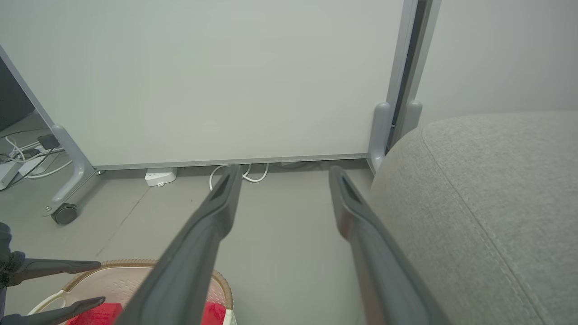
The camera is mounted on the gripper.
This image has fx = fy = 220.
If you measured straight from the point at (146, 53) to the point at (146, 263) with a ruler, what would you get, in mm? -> Around 462 mm
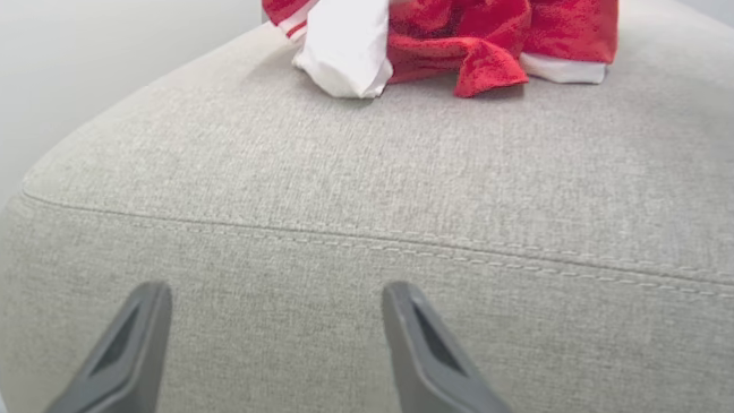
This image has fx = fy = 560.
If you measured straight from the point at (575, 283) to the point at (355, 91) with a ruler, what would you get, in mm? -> Around 154 mm
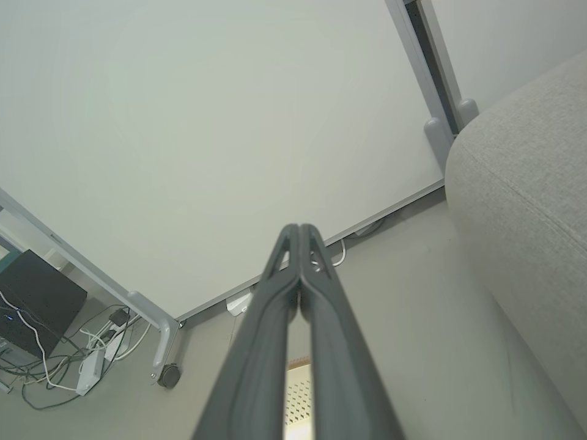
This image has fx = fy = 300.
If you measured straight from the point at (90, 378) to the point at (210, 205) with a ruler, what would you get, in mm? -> Around 937 mm
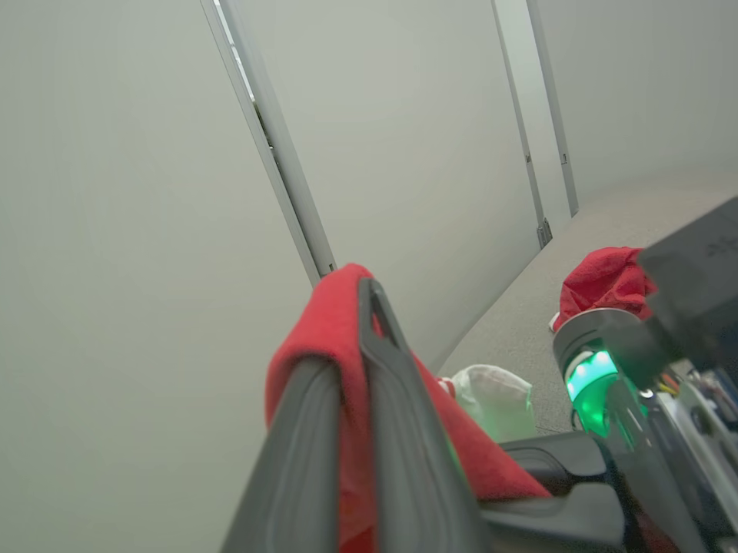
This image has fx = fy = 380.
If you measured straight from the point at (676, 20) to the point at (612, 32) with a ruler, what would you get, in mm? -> Around 147 mm
